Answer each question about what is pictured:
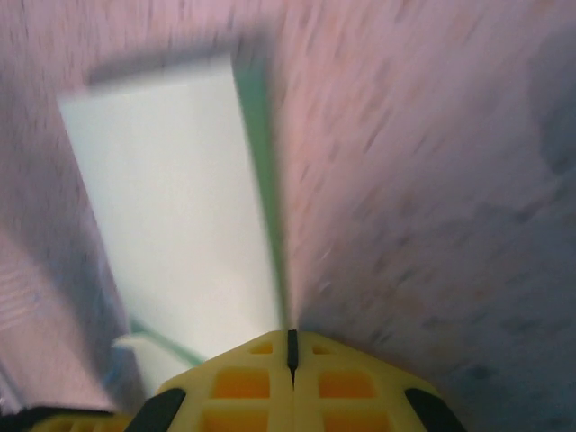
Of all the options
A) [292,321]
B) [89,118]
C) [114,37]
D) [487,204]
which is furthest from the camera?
[89,118]

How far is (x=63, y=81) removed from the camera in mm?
150

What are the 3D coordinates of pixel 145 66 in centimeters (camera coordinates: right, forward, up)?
(-4.5, 11.0, 4.8)

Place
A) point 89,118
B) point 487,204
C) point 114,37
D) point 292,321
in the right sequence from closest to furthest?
point 487,204 < point 292,321 < point 114,37 < point 89,118

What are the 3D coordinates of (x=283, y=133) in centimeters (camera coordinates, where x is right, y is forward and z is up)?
(-0.1, 8.3, 2.0)

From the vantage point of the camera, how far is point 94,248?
6.94 inches

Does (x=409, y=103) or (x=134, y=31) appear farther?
(x=134, y=31)

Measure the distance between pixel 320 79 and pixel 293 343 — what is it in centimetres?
5.9

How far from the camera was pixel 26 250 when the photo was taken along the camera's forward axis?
264 millimetres

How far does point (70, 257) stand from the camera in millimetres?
203

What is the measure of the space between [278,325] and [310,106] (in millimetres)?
60

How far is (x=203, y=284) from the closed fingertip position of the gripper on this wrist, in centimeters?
4.2

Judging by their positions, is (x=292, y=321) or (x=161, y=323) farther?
(x=161, y=323)

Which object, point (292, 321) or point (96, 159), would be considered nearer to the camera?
point (292, 321)

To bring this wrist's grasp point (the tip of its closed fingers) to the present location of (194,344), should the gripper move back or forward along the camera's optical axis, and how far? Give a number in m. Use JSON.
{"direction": "forward", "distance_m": 0.041}

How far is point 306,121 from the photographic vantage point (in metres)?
0.08

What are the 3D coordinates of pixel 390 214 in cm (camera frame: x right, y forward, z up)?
(2.0, 7.1, 0.1)

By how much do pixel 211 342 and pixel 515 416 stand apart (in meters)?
0.09

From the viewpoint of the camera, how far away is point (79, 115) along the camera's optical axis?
0.15 meters

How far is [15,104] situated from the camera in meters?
0.20

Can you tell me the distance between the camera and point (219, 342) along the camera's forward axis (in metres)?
0.12

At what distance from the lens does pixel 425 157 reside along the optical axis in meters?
0.06

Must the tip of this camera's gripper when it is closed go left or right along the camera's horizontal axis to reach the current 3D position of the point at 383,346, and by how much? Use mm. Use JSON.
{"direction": "right", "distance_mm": 20}

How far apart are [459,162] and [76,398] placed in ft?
1.10

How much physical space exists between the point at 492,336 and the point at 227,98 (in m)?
0.08

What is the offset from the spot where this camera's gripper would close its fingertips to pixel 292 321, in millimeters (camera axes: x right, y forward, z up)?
(-1, 4, 6)

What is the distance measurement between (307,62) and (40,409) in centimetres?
21.1
